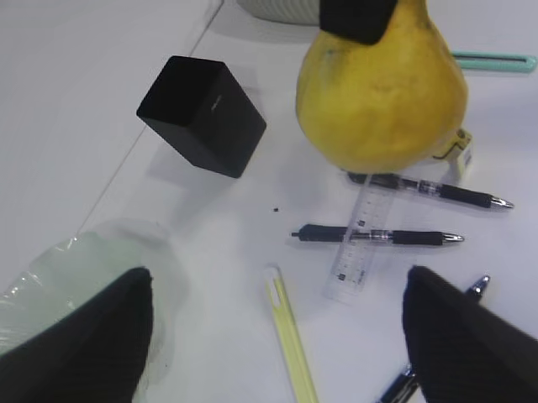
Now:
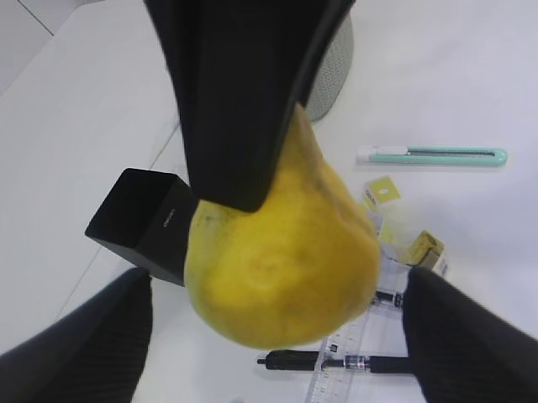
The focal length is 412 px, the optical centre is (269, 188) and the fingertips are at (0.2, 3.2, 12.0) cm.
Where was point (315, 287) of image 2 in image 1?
[422, 108]
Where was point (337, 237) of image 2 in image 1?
[442, 67]
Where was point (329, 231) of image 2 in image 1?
[437, 61]
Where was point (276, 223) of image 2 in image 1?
[393, 53]
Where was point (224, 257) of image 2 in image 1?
[345, 82]
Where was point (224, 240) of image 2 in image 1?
[345, 69]
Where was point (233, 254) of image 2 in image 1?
[353, 79]
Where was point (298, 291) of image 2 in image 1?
[408, 110]
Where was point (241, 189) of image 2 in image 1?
[369, 20]
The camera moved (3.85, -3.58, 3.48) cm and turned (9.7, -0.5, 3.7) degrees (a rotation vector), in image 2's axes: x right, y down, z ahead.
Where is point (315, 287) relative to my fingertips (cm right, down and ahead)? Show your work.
In image 1: (422, 108)
Lens distortion: small
Without the rotation = (422, 108) rotated by (-9.7, 0.5, -3.7) degrees = (420, 169)
Parallax in y = 169 - 287 = -118 px
Pixels from centre = 169 - 188 = -19 px
Depth = (focal length * move down - pixels from centre * move ahead) / parallax = (412 * (-3.58) - (-19) * 3.48) / (-118) = (-1474.96 - (-66.12)) / (-118) = -1408.84 / (-118) = 11.9 cm
Right of the camera = (x - centre x) * depth / focal length = (315 - 269) * 11.9 / 412 = 1.3 cm
Down from the camera = (y - centre y) * depth / focal length = (287 - 188) * 11.9 / 412 = 2.9 cm
From the fingertips = (right, down, depth) - fingertips = (1.3, 2.9, 11.9) - (0.2, 3.2, 12.0) = (1.1, -0.3, -0.1) cm
Would the fingertips close on that exact spot? yes
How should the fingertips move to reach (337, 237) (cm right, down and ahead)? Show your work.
In image 1: (442, 67)
Lens distortion: small
Without the rotation = (442, 67) rotated by (-9.7, 0.5, -3.7) degrees = (434, 129)
Parallax in y = 129 - 237 = -108 px
Pixels from centre = 129 - 188 = -59 px
Depth = (focal length * move down - pixels from centre * move ahead) / parallax = (412 * (-3.58) - (-59) * 3.48) / (-108) = (-1474.96 - (-205.32)) / (-108) = -1269.64 / (-108) = 11.8 cm
Right of the camera = (x - centre x) * depth / focal length = (337 - 269) * 11.8 / 412 = 1.9 cm
Down from the camera = (y - centre y) * depth / focal length = (237 - 188) * 11.8 / 412 = 1.4 cm
From the fingertips = (right, down, depth) - fingertips = (1.9, 1.4, 11.8) - (0.2, 3.2, 12.0) = (1.7, -1.8, -0.2) cm
Would the fingertips close on that exact spot? no
